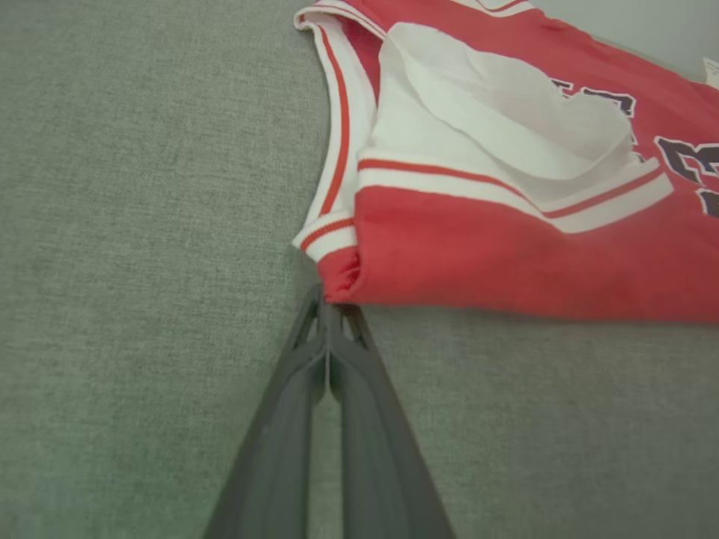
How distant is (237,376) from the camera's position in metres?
0.11

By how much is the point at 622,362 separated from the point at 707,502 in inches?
2.42

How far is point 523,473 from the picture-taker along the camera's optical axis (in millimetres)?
125

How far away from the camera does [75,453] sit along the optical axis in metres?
0.09

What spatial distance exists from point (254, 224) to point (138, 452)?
0.08m

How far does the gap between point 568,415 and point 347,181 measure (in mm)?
121

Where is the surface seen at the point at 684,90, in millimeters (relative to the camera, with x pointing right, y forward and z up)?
(255, 303, 141)

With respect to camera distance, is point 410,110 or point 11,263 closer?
point 11,263

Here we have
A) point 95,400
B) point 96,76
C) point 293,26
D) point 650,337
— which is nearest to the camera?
point 95,400

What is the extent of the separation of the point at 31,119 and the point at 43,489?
0.13 m

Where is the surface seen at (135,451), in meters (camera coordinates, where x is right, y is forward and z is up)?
(-0.062, 0.092, -0.051)

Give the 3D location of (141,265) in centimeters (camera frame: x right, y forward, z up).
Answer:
(-7.1, 11.2, 0.1)

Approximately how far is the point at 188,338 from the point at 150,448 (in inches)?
1.28

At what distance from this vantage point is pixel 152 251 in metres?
0.12

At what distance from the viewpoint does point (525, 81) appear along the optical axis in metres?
0.18

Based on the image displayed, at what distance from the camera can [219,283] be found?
0.384 ft

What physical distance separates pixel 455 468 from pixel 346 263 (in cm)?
7.6

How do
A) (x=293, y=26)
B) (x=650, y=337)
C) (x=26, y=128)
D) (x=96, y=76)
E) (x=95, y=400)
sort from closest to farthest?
1. (x=95, y=400)
2. (x=26, y=128)
3. (x=96, y=76)
4. (x=650, y=337)
5. (x=293, y=26)

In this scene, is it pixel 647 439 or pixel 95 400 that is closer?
pixel 95 400

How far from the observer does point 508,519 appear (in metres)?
0.12

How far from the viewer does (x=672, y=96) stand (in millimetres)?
282

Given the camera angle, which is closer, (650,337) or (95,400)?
(95,400)

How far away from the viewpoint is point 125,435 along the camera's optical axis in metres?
0.09
